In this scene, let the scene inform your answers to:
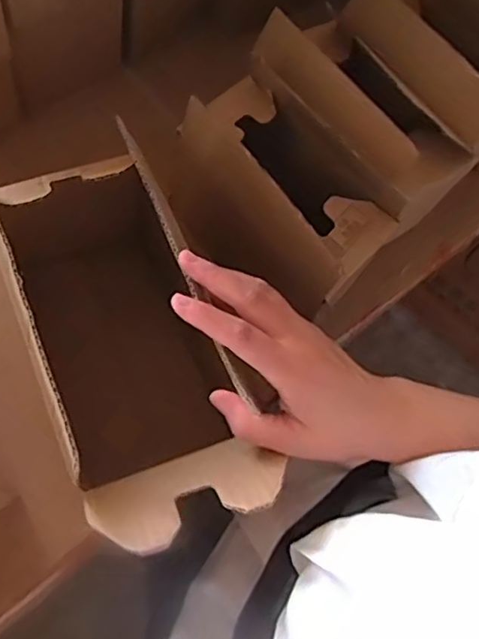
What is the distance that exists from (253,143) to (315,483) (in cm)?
31.4

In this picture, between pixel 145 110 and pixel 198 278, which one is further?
pixel 145 110

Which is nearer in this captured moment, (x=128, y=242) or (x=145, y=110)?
(x=128, y=242)

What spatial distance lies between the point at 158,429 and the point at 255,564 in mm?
175

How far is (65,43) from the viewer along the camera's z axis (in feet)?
1.826

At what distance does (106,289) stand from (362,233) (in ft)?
0.829

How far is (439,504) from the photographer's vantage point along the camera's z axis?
35.6 cm

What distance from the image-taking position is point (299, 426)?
14.56 inches

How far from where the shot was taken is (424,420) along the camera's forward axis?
1.259ft

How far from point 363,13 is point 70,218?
34.9cm

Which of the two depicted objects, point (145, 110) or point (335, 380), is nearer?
point (335, 380)

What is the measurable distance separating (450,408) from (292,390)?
0.106 m

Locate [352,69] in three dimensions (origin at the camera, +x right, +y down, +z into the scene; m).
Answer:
(0.109, -0.240, 0.551)

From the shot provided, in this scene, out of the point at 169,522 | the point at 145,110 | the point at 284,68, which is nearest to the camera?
the point at 169,522

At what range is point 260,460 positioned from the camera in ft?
1.216

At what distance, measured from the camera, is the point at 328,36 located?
546mm

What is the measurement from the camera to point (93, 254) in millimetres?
576

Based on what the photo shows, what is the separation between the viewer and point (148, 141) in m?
0.677

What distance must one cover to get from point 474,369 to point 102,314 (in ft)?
3.408

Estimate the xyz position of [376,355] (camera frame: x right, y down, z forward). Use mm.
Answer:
(291, 67, 1388)

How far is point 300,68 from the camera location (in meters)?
0.520

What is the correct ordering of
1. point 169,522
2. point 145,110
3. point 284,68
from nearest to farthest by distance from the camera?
1. point 169,522
2. point 284,68
3. point 145,110

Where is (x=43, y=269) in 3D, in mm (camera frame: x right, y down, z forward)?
(-195, -48, 567)
